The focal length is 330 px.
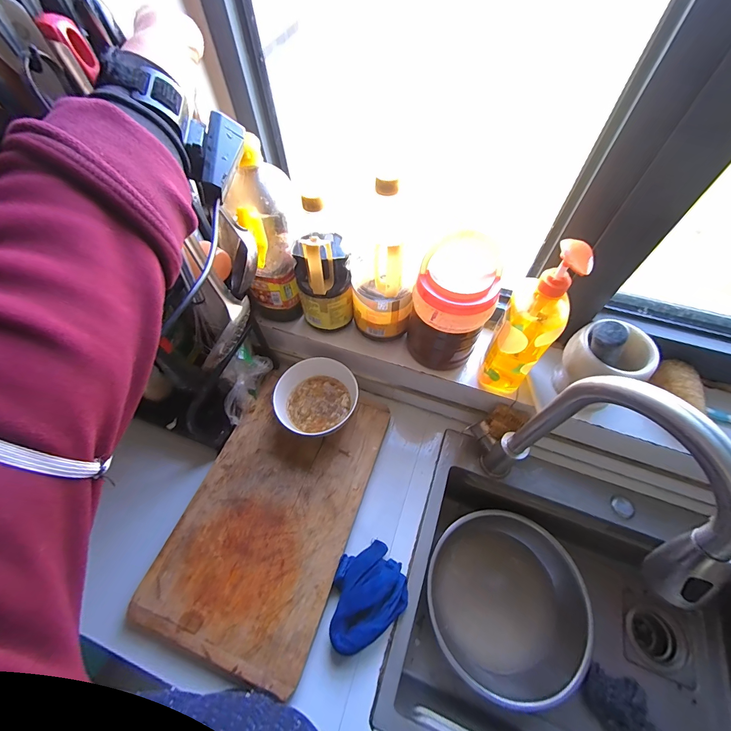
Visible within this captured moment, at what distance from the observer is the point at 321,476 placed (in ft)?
1.955

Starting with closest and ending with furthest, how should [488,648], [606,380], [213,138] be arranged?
[213,138]
[606,380]
[488,648]

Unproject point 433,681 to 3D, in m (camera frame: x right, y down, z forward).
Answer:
(0.127, 0.590, 0.616)

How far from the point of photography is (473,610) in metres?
0.675

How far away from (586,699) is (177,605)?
2.391ft

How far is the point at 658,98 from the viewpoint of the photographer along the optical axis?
32.7 cm

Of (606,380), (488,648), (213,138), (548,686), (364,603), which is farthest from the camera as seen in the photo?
(488,648)

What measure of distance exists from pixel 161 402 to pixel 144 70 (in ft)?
1.859

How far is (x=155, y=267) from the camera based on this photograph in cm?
21.0

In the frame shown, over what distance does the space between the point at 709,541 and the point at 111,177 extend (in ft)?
1.710

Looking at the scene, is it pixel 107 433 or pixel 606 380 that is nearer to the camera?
pixel 107 433

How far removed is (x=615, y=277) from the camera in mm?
483

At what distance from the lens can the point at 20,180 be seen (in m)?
0.172

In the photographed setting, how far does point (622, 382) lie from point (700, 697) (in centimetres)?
75.4

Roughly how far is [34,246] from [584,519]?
814mm

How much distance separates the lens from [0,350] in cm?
14.0

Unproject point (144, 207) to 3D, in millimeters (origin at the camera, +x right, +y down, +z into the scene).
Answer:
(-135, -96, 201)

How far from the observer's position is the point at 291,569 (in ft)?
1.714

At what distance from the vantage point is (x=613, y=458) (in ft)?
1.972

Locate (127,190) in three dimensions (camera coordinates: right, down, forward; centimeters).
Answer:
(-13.9, -10.2, 19.2)

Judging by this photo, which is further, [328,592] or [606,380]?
[328,592]

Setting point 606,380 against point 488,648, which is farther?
point 488,648

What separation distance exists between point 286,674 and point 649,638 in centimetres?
74.5
